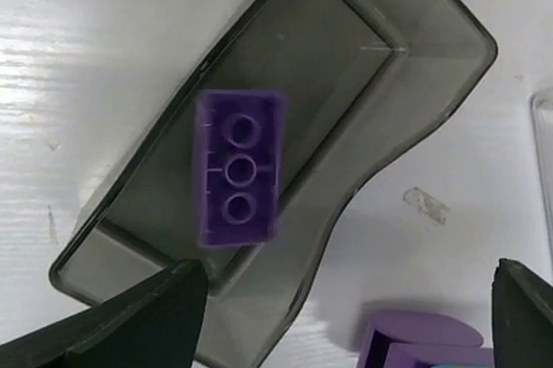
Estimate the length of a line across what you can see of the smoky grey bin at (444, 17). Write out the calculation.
Physical size ≈ 8.5 cm
Edge pixels: (189, 74), (351, 198)
Apparent size = √((351 − 189)² + (198 − 74)²) = 204 px
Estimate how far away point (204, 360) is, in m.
0.199
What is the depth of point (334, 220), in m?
0.225
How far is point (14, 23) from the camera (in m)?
0.203
